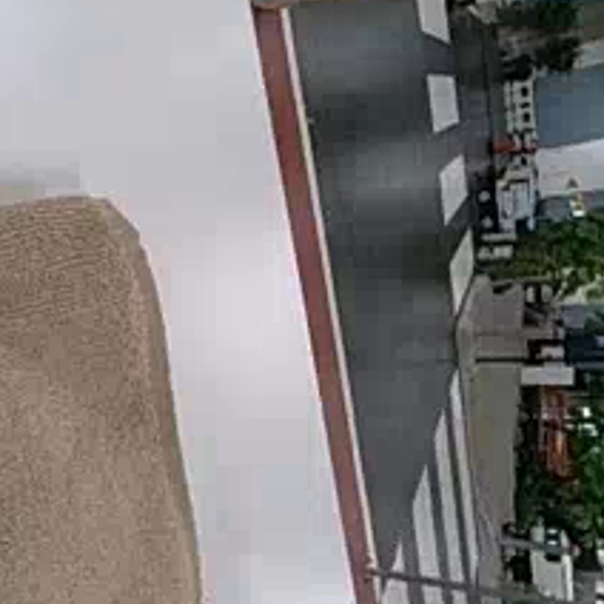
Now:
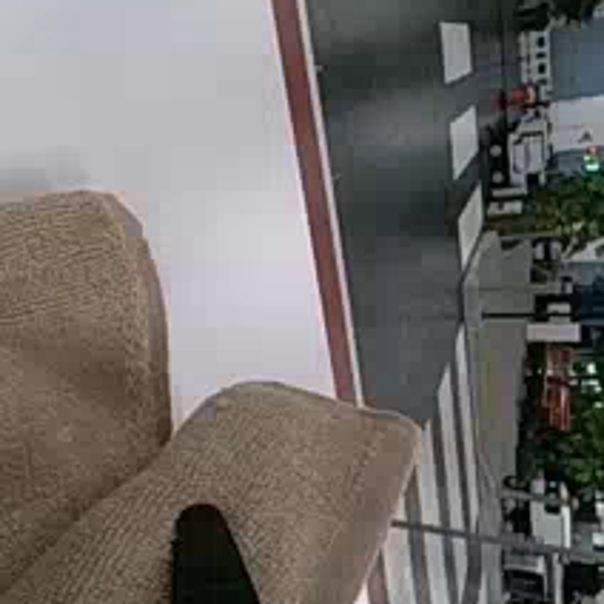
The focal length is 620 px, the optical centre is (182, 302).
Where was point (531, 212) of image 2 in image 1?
[521, 257]
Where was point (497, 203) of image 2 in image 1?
[487, 248]
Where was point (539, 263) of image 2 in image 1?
[531, 306]
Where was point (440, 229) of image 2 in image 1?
[431, 272]
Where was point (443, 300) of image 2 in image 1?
[436, 344]
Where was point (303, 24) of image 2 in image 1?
[294, 77]
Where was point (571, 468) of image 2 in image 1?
[571, 515]
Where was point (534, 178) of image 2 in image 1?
[522, 223]
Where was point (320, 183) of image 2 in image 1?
[312, 230]
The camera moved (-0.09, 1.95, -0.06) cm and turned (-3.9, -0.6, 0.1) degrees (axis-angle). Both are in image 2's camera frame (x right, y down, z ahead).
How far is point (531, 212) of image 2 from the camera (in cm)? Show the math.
In image 1: (521, 257)
Lens distortion: small
Without the rotation = (521, 257) rotated by (3.9, 0.6, -0.1) degrees = (532, 213)
Disparity in x = 532 - 531 = 1 px, too small to triangulate
Depth by eye ≈ 785.6 cm
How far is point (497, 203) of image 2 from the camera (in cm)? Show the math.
In image 1: (487, 248)
Lens distortion: small
Without the rotation = (487, 248) rotated by (3.9, 0.6, -0.1) degrees = (498, 204)
Disparity in x = 498 - 497 = 1 px, too small to triangulate
Depth by eye ≈ 839.8 cm
